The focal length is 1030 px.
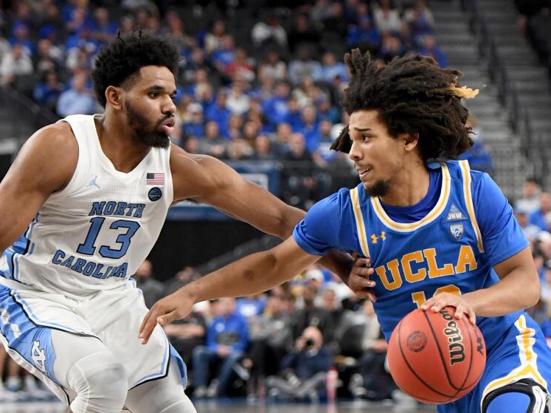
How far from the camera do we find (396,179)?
4.52m

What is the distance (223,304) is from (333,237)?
8554 mm

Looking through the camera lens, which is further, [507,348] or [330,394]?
[330,394]

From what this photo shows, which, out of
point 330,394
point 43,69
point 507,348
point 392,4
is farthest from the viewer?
point 392,4

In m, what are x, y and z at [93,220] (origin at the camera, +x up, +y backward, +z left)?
(-0.07, -4.95, 0.88)

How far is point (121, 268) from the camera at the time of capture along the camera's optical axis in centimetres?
516

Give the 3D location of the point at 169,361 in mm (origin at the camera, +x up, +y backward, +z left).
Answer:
(-776, -5164, 533)

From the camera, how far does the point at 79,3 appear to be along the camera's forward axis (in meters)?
18.5

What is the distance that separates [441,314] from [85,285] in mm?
1873

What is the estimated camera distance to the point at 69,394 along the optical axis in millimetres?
4826

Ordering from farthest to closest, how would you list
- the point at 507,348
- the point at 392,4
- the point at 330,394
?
the point at 392,4, the point at 330,394, the point at 507,348

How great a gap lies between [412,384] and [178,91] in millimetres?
12854

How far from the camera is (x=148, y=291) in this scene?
522 inches

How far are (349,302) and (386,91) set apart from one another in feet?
29.0

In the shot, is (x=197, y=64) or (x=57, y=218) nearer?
(x=57, y=218)

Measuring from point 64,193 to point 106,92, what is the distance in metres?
0.62

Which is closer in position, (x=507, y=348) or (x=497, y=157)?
(x=507, y=348)

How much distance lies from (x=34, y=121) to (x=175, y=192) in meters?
11.1

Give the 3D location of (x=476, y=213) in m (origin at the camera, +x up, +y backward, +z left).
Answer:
(-0.03, -4.43, -0.87)

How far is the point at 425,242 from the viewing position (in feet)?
14.6

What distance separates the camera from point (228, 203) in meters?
5.38

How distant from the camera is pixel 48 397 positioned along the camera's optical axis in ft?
41.3

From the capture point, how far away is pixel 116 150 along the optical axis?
16.6 ft
